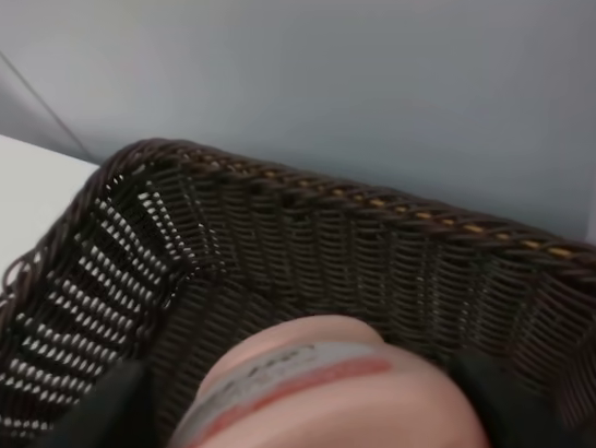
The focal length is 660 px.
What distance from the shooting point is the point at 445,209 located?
0.296 metres

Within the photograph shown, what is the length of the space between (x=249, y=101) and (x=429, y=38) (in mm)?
137

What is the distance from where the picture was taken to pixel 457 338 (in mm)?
358

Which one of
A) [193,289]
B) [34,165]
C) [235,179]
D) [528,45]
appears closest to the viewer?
[528,45]

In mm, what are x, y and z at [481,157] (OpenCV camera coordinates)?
(95, -34, 345)

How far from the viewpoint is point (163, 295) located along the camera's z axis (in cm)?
42.2

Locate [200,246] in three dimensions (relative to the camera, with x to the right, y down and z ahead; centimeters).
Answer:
(-6.2, 1.4, 41.4)

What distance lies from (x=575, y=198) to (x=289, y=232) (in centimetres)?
14.6

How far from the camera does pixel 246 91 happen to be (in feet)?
1.270

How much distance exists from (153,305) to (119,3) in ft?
0.597

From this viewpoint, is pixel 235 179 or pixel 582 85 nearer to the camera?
pixel 582 85

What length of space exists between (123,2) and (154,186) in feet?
0.337

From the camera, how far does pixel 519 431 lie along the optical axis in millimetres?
93

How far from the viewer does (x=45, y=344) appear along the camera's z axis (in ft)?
1.191

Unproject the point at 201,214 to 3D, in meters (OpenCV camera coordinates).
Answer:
(-0.057, -0.005, 0.387)

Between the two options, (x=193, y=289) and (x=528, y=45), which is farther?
(x=193, y=289)

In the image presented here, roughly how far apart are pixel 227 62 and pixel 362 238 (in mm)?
129

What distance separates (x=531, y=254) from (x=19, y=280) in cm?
25.6

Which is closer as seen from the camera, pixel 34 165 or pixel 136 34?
pixel 136 34

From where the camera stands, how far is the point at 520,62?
0.279 meters

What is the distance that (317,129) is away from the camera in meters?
0.390

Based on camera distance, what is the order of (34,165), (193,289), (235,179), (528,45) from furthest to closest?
(34,165), (193,289), (235,179), (528,45)

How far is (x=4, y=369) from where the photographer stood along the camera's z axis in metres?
0.343
